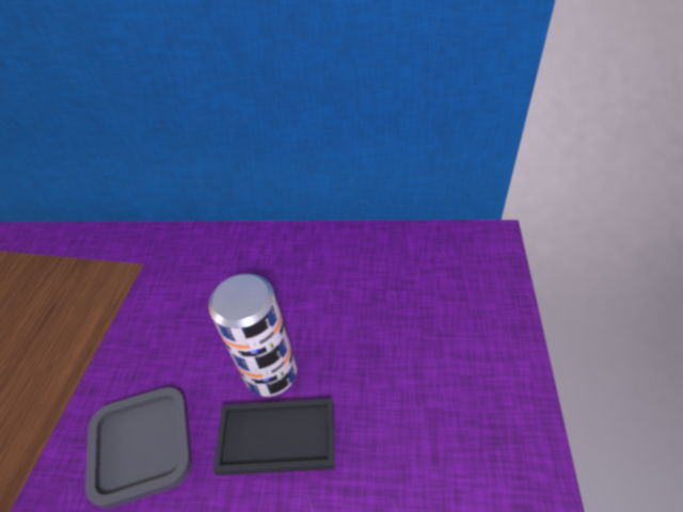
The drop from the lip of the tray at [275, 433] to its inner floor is 0.8 cm.
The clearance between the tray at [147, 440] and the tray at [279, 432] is 2.4 cm.
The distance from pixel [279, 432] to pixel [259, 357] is 8.3 cm.
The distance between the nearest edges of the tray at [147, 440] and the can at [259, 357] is 5.9 cm.
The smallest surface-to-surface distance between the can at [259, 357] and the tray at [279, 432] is 1.0 cm.
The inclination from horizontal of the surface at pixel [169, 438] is 0 degrees.
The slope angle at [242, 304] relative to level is 0 degrees.
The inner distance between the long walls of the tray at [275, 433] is 5.0 cm.
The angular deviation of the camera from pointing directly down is 40 degrees.
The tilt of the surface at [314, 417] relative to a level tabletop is 0 degrees.
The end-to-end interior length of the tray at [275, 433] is 9.6 cm.
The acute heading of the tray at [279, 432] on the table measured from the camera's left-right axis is 2 degrees.
